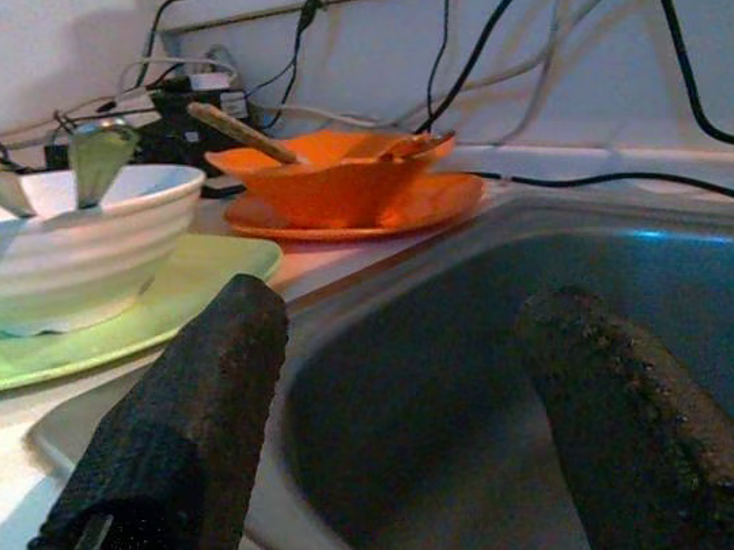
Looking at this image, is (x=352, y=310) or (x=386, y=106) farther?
(x=386, y=106)

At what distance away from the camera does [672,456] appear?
0.062 meters

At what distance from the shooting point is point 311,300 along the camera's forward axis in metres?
0.293

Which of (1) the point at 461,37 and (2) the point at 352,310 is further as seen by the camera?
(1) the point at 461,37

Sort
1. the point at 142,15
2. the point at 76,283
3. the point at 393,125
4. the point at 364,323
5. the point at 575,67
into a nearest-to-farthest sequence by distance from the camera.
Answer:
the point at 76,283
the point at 364,323
the point at 575,67
the point at 393,125
the point at 142,15

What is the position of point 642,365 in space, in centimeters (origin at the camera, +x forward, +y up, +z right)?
(7.1, -1.2, 3.6)

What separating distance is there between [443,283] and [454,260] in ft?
0.075

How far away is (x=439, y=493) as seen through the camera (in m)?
0.345

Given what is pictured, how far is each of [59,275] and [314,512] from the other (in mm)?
147

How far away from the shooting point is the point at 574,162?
46.8 centimetres

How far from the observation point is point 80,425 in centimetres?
19.1

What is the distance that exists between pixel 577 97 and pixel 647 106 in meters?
0.056

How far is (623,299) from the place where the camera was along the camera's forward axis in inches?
14.98

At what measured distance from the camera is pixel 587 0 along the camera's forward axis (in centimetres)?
41.2

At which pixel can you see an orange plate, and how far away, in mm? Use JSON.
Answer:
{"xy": [347, 211], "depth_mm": 383}

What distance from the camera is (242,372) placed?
0.076m

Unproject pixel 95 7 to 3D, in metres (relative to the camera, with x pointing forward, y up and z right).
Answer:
(0.733, 0.365, -0.369)

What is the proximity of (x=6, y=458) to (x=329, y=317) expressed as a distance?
5.62 inches
